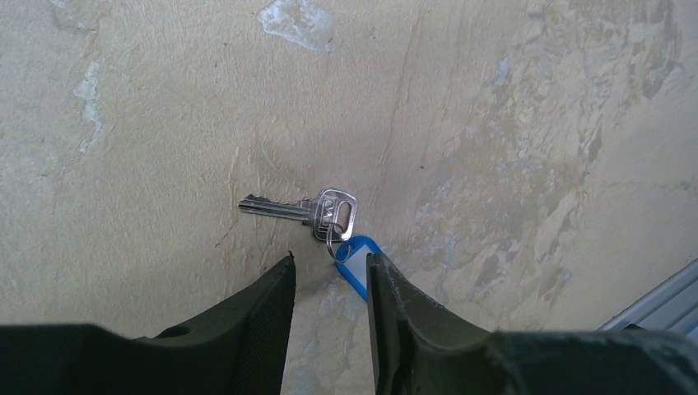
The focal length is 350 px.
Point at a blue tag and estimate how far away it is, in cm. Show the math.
Pixel: (360, 246)
Endpoints: (349, 283), (363, 236)
Span in the image = √((363 − 349)² + (283 − 236)²) = 49 px
Actual span ≈ 2.4 cm
Distance = focal length × actual span / span in the image = 350 × 2.4 / 49 = 17.1 cm
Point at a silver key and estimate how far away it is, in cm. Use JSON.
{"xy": [316, 211], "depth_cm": 15.9}
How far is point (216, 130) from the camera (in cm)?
13.7
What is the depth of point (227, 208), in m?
0.143
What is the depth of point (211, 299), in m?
0.146
